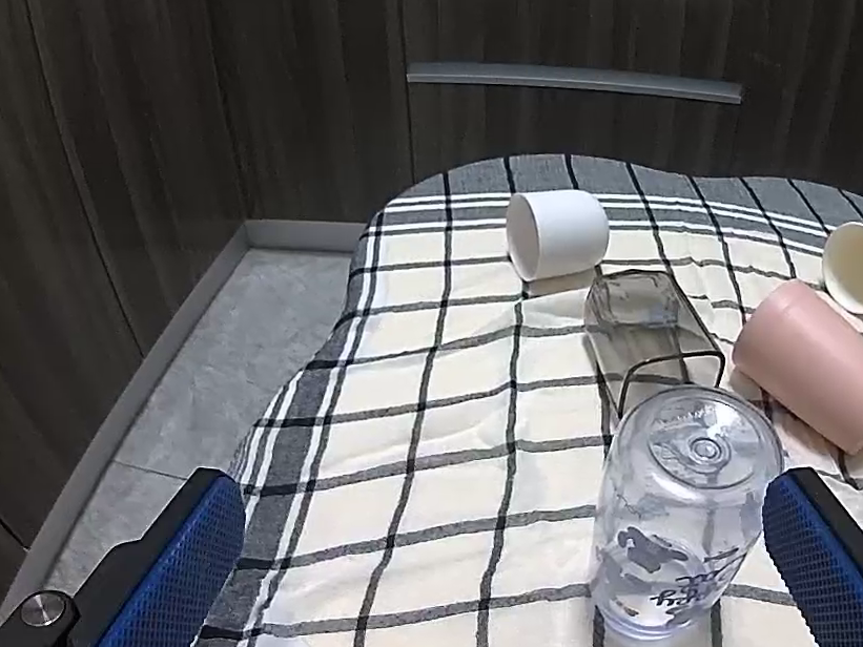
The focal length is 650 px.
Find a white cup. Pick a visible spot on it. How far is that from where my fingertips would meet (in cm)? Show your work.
Where the fingertips would meet: pixel (502, 459), depth ≈ 13.1 cm
White cup: pixel (554, 231), depth ≈ 47.6 cm
Forward = object depth - fingertip depth = 47.6 - 13.1 = 34.5 cm
Right of the fingertips ≈ 3.8 cm
Down from the fingertips ≈ -7.9 cm
Distance = √(forward² + right² + down²) = √(34.5² + 3.8² + (-7.9)²) = 35.6 cm
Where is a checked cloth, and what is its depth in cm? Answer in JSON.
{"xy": [408, 644], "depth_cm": 27.9}
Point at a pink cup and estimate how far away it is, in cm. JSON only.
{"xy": [800, 350], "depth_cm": 37.2}
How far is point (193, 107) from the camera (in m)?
1.069
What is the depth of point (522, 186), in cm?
63.9
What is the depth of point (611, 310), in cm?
41.9
